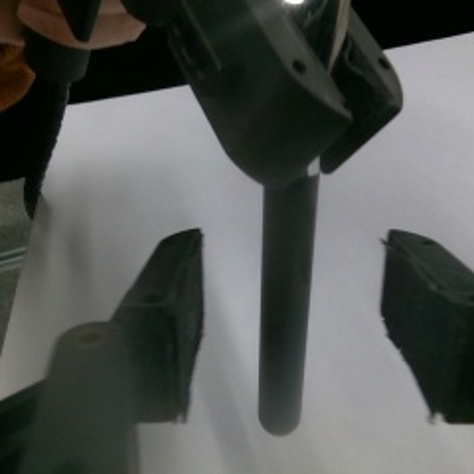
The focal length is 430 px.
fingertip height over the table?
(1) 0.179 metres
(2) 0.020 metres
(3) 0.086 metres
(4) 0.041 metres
(3) 0.086 metres
